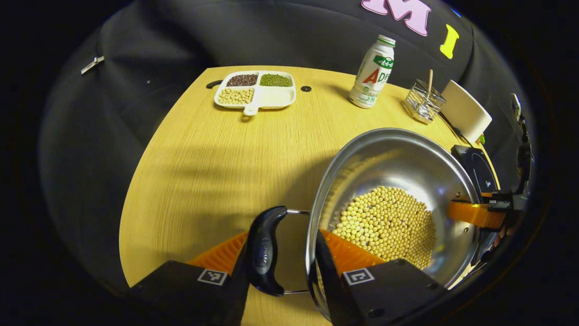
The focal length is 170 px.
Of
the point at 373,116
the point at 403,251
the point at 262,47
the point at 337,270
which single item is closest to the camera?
the point at 337,270

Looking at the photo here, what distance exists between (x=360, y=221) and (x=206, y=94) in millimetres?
390

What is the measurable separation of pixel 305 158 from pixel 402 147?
0.136 metres

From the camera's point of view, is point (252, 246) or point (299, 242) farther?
point (299, 242)

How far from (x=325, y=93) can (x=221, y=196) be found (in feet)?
1.079

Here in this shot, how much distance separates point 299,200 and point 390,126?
278 mm

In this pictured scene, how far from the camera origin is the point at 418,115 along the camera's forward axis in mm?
326

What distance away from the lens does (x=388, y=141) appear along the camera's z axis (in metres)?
0.171

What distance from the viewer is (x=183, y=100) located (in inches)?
11.38

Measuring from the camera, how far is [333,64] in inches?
18.64

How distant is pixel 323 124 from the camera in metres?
0.283

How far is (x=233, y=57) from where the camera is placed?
0.397 meters

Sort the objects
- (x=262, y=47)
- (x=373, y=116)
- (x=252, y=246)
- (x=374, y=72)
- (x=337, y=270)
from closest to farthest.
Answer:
(x=337, y=270)
(x=252, y=246)
(x=374, y=72)
(x=373, y=116)
(x=262, y=47)

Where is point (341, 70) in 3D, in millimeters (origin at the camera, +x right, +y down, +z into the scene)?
(192, -377, 496)

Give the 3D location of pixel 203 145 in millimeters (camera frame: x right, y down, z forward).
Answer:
(-130, -29, 226)

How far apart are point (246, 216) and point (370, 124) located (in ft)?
0.965

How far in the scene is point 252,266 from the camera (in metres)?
0.086

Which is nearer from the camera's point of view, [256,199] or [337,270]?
[337,270]

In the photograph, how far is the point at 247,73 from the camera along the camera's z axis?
0.337m

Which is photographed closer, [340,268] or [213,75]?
[340,268]

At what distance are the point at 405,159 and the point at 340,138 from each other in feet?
0.374

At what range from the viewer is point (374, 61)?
0.234 metres

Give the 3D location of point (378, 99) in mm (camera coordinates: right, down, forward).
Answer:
(245, -195, 377)
